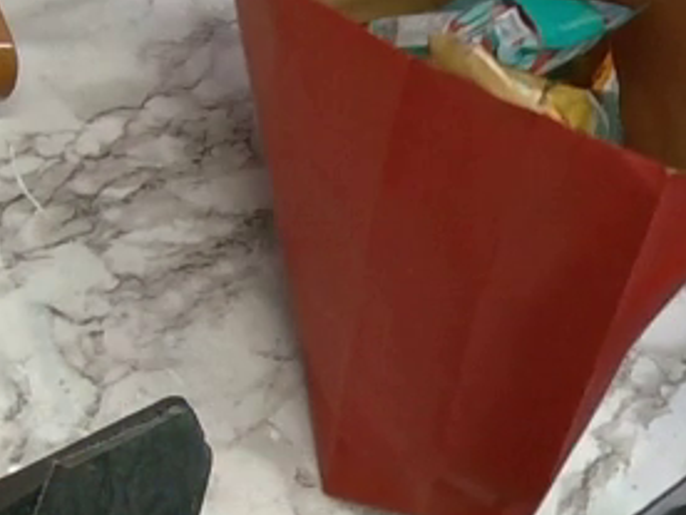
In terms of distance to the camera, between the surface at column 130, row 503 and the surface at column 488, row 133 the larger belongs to the surface at column 488, row 133.
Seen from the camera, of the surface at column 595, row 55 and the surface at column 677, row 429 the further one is the surface at column 677, row 429.
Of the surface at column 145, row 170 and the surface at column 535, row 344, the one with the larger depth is the surface at column 145, row 170.
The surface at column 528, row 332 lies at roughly 391 mm from the camera.
